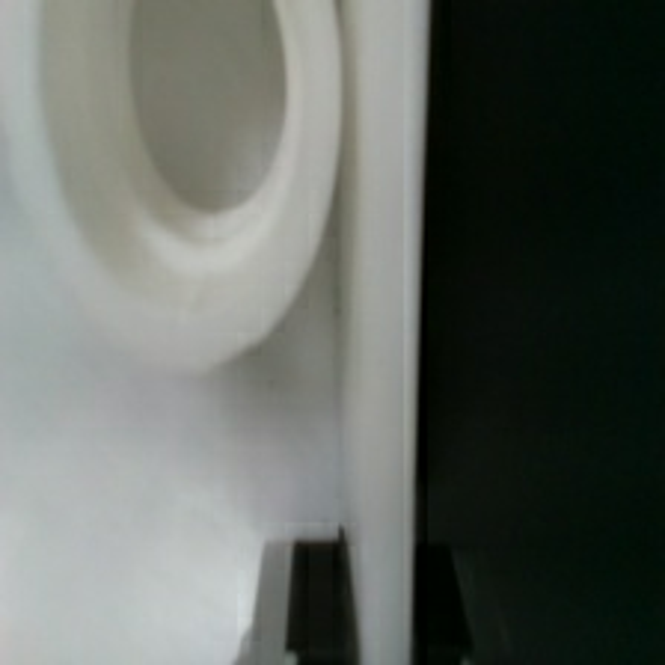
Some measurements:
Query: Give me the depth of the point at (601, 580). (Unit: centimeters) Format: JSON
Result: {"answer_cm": 11.0}
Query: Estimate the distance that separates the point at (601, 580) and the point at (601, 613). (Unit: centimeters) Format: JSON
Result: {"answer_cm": 0.5}
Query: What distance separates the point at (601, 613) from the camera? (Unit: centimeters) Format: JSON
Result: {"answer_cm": 11.2}
